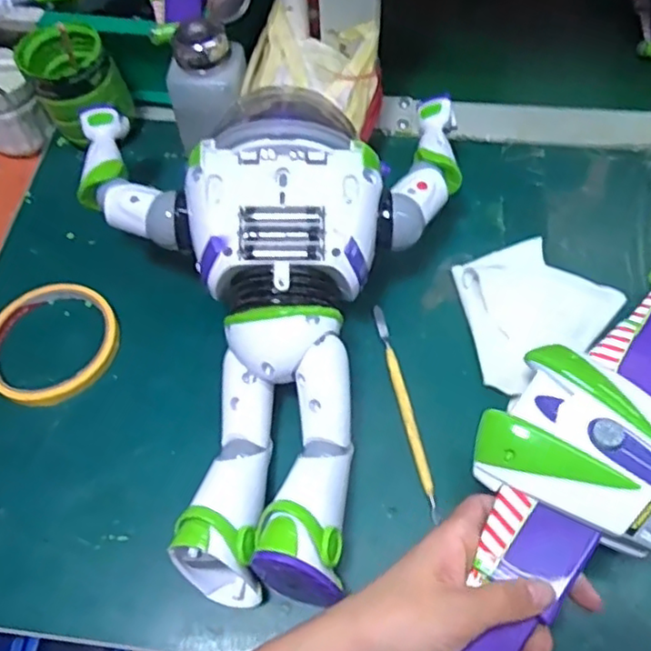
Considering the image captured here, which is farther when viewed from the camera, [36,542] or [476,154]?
[476,154]

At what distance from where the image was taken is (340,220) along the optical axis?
0.370 m

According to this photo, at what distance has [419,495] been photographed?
1.224 feet

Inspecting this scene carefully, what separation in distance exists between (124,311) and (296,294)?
0.495ft

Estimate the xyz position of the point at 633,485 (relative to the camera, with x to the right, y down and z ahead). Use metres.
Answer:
(0.155, 0.081, 0.316)

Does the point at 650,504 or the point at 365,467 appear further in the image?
the point at 365,467

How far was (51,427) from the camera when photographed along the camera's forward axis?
0.400 metres

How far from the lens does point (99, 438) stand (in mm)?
400

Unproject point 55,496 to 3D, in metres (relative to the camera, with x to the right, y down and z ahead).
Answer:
(-0.164, 0.104, 0.379)

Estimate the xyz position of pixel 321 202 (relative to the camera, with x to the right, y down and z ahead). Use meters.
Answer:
(-0.002, -0.073, 0.372)

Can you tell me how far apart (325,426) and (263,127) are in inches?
7.15

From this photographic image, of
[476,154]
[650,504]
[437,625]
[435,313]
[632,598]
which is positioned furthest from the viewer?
[476,154]

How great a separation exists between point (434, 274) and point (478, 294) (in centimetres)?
3.6

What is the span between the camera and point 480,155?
506 mm

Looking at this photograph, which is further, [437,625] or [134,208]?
[134,208]

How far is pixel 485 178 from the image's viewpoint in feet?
1.618

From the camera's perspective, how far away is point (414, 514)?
0.369 m

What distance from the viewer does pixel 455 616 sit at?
28.1cm

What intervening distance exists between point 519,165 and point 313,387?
26.9 centimetres

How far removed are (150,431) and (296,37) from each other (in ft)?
0.958

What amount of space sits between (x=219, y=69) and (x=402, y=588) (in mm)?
360

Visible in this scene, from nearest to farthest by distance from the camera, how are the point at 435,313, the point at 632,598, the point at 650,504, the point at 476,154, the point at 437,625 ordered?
the point at 437,625
the point at 650,504
the point at 632,598
the point at 435,313
the point at 476,154

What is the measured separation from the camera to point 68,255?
1.529 feet
